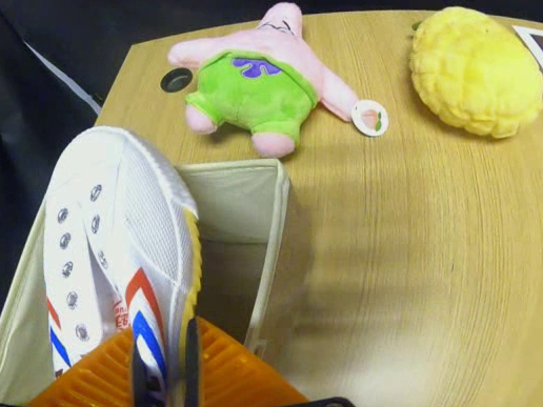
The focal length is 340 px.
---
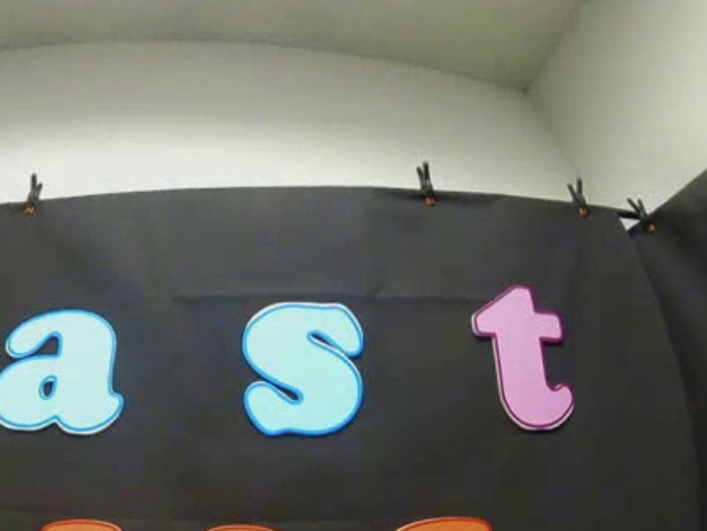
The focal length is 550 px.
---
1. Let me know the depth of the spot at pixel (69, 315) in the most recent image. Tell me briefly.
33.0 in from the camera.
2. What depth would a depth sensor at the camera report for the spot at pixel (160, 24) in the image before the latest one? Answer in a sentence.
It's roughly 25.5 in from the lens.
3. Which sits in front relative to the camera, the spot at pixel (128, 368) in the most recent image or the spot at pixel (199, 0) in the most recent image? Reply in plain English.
Closer: the spot at pixel (128, 368) in the most recent image
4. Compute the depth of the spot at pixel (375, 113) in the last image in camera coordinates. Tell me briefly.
88.7 in from the camera.
